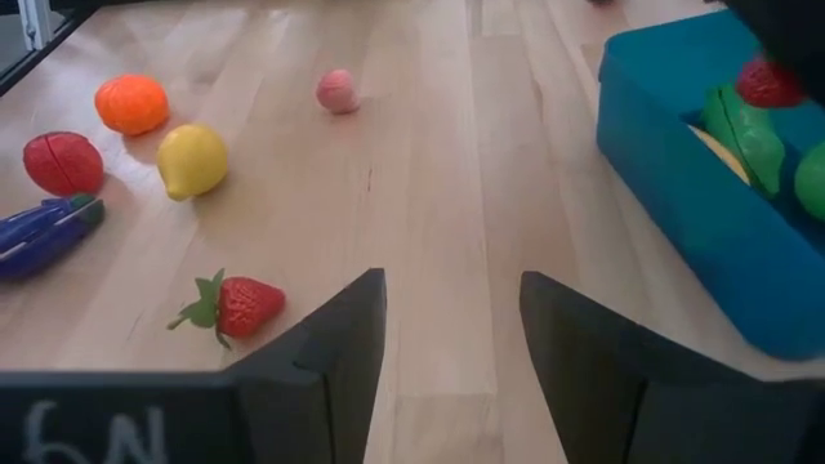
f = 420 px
Looking at the lemon at 194,166 and the small red strawberry at 241,303, the camera sits closer to the small red strawberry.
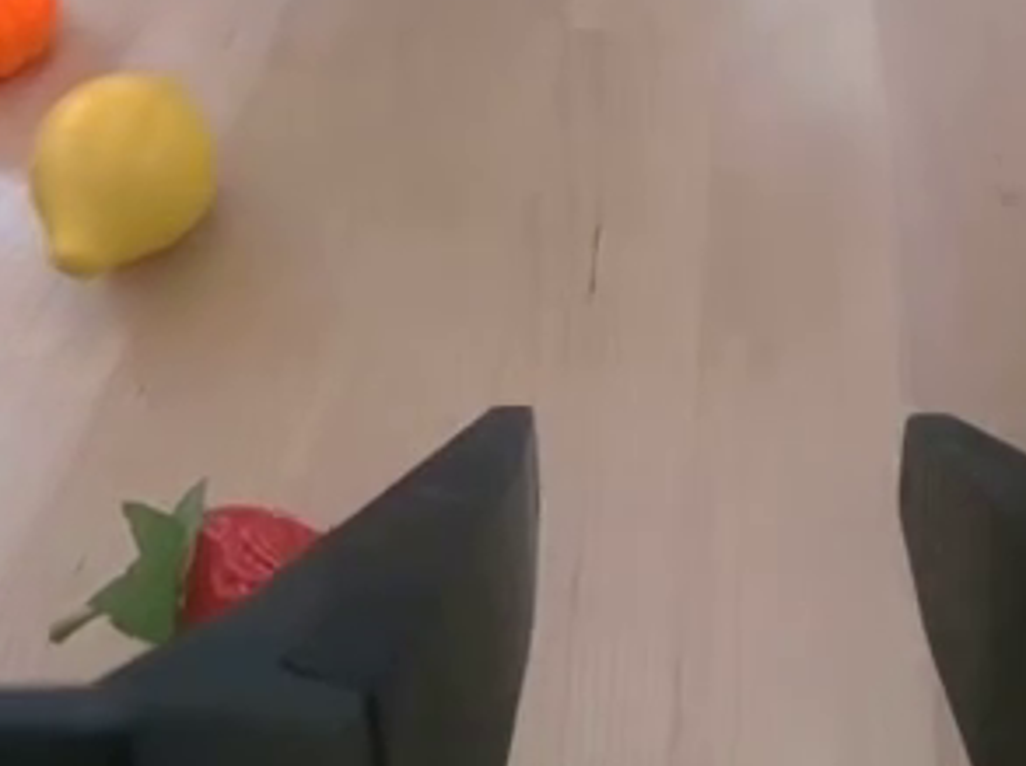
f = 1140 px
Looking at the lemon at 124,145 and the small strawberry at 208,550, the camera sits closer to the small strawberry.
